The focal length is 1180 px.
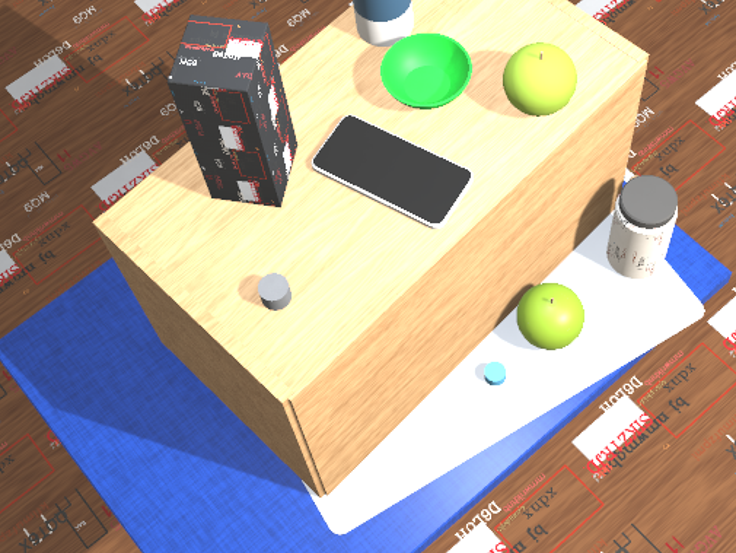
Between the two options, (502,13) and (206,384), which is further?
(206,384)

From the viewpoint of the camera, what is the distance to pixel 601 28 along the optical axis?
1200 mm

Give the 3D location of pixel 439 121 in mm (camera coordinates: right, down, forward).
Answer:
(71, -153, 1164)

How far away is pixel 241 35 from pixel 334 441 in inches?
16.93

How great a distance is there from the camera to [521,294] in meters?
1.361

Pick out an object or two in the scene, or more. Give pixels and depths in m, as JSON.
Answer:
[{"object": "box", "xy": [235, 108], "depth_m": 0.992}, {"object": "cylinder", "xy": [274, 291], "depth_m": 1.071}, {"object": "phone", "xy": [392, 171], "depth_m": 1.133}, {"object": "jar", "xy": [641, 226], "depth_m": 1.277}]

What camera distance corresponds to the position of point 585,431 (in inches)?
81.66

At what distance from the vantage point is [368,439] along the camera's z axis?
4.194ft

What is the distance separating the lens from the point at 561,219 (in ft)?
4.258

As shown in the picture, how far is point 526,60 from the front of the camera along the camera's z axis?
111.1 centimetres

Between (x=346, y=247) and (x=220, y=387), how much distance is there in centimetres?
26.5

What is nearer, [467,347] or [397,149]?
[397,149]

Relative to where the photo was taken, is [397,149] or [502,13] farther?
[502,13]

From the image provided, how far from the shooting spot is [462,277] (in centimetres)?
117.6

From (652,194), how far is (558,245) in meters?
0.126

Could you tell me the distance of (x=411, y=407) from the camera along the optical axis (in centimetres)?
132.3

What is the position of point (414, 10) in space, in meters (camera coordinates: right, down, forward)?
(0.049, -0.278, 1.231)

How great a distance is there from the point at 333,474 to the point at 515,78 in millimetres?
461
